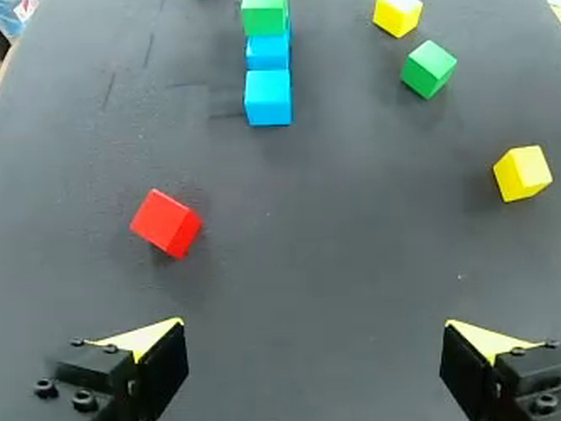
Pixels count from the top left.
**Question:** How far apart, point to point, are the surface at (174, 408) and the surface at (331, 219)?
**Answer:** 16.6cm

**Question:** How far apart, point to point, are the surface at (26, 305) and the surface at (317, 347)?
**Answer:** 23.0cm

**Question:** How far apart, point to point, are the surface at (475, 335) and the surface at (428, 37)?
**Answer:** 28.5cm

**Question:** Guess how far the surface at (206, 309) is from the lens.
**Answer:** 22.0cm

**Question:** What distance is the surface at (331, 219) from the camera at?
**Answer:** 23.3cm

